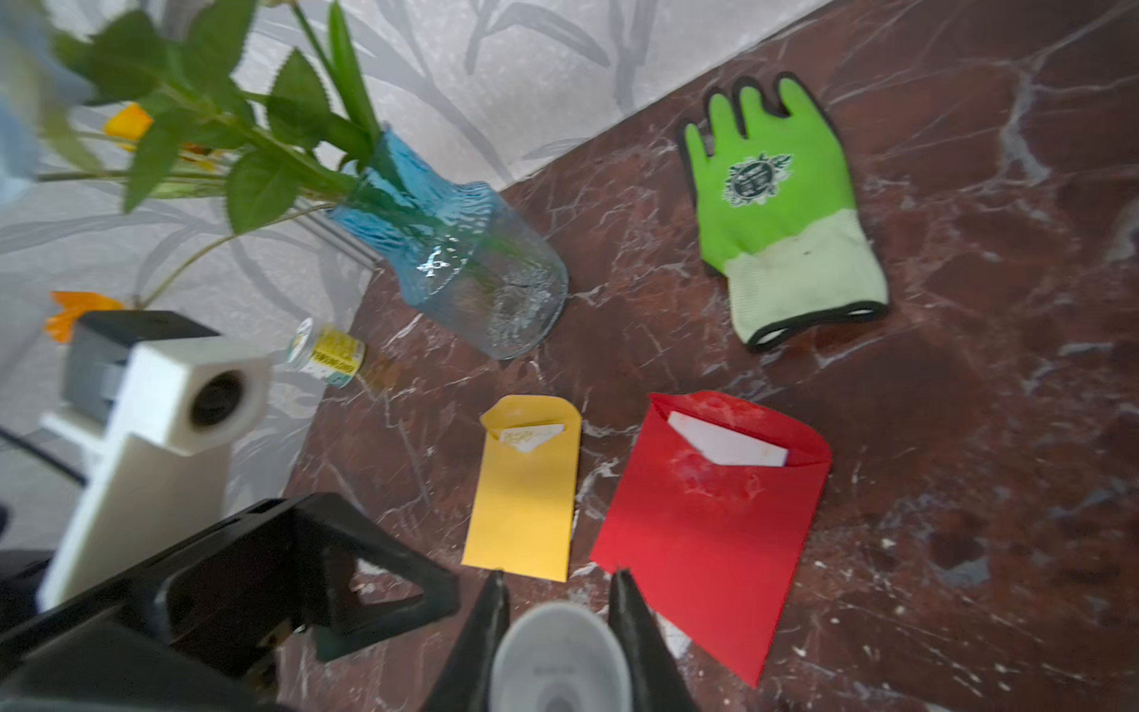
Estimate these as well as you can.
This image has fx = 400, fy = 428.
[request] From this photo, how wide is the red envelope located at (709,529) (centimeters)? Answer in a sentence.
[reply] From the image, the width of the red envelope located at (709,529) is estimated at 11.0 centimeters.
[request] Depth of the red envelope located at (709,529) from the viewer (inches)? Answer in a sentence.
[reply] Looking through the camera, the red envelope located at (709,529) is about 9.0 inches away.
